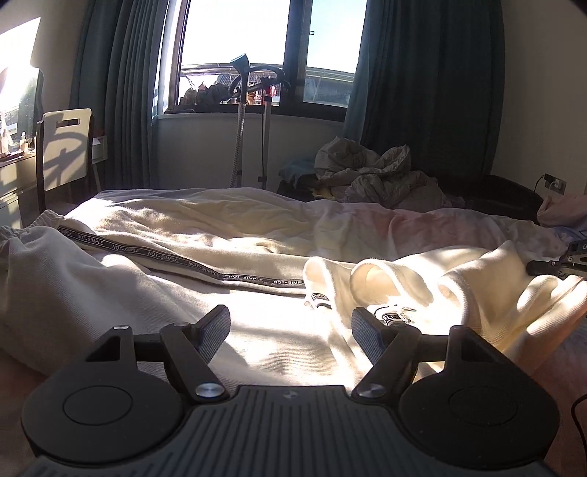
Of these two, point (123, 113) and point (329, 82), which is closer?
point (123, 113)

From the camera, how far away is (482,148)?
1.589 m

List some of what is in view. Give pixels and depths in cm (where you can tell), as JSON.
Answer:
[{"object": "bed", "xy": [422, 224], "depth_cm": 58.2}, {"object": "window", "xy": [256, 48]}, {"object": "cream knitted garment", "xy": [256, 316]}]

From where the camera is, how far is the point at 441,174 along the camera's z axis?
1.660 m

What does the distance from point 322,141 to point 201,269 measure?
4.873 feet

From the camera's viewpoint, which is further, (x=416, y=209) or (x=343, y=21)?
(x=343, y=21)

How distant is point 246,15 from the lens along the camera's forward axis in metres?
1.359

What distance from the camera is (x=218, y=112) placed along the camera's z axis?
5.071 ft

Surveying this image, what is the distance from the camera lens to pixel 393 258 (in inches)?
17.82

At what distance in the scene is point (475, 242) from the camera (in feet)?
1.825

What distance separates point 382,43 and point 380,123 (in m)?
0.532

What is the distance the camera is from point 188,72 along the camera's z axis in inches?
60.17

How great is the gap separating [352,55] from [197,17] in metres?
1.123

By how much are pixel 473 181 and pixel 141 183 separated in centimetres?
234.1

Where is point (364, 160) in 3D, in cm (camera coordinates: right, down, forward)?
(39.5, -45.2, 137.2)

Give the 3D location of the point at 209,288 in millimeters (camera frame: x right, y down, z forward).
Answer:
(-88, 47, 288)

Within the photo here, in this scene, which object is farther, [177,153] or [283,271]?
[177,153]

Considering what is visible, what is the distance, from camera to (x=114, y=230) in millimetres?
371
